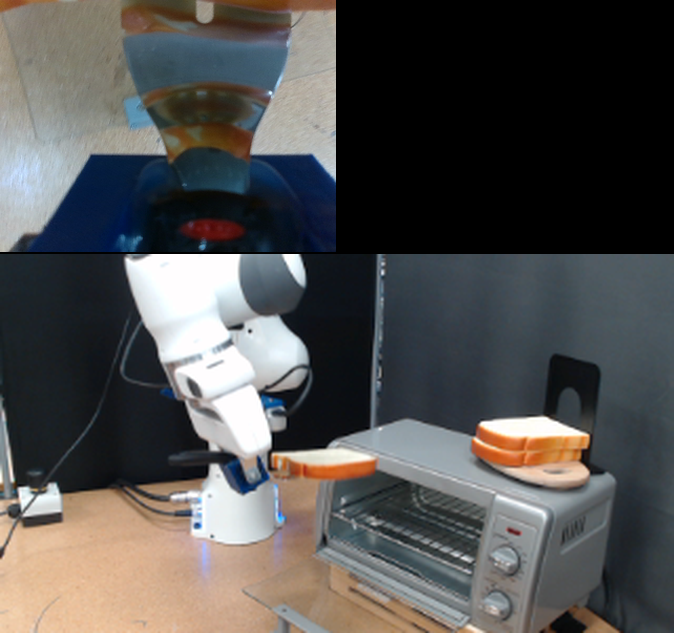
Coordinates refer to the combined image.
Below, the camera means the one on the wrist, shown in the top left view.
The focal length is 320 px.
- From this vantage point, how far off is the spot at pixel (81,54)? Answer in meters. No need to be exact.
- 0.33 meters
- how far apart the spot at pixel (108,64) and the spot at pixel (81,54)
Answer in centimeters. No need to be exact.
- 3 centimeters
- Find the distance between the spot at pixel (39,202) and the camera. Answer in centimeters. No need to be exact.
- 31 centimeters
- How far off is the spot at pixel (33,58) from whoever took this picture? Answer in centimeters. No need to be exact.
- 32 centimeters
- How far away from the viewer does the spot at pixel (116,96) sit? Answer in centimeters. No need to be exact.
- 33 centimeters
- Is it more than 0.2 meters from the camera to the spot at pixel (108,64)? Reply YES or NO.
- YES
